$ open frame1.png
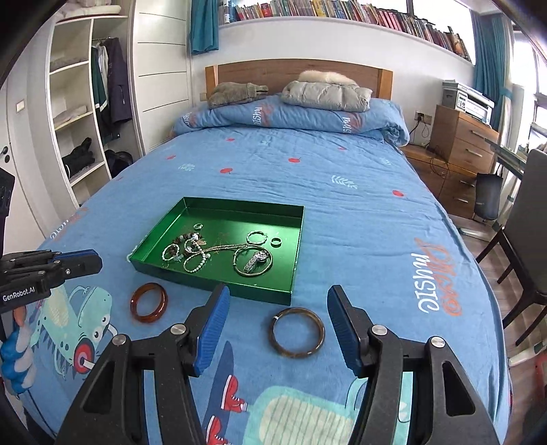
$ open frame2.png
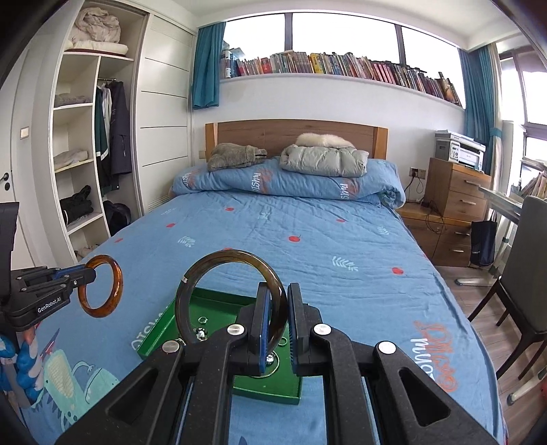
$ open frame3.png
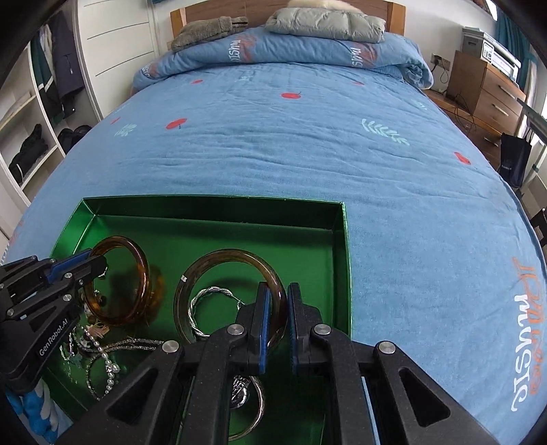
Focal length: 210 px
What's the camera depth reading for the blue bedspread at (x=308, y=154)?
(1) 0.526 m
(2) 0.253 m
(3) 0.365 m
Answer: (2) 0.253 m
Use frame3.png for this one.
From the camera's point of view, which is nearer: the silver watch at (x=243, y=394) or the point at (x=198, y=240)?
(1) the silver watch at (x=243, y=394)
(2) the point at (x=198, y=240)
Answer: (1) the silver watch at (x=243, y=394)
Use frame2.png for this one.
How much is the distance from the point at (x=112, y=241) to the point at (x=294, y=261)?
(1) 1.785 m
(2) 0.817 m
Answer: (2) 0.817 m
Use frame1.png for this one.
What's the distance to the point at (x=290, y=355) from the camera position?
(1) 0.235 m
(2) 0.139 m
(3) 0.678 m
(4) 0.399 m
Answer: (1) 0.235 m
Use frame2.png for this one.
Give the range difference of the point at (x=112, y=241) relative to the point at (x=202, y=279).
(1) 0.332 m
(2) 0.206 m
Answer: (2) 0.206 m
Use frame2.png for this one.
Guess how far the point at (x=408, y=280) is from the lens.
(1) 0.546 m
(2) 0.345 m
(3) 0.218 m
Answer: (1) 0.546 m
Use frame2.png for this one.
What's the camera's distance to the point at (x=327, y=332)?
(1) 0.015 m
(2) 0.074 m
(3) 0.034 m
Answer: (2) 0.074 m
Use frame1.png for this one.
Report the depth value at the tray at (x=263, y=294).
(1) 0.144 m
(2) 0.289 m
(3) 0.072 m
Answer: (2) 0.289 m
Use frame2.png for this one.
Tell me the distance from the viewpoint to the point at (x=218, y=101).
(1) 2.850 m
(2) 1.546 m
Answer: (2) 1.546 m
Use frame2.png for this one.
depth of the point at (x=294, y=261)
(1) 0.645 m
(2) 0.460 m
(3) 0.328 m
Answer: (1) 0.645 m
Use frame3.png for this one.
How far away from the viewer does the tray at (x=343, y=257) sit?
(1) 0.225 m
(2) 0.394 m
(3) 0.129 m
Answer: (3) 0.129 m
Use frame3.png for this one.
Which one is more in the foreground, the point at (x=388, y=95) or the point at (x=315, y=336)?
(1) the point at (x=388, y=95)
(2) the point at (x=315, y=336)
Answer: (2) the point at (x=315, y=336)
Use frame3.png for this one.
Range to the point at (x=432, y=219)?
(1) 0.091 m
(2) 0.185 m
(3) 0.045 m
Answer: (2) 0.185 m
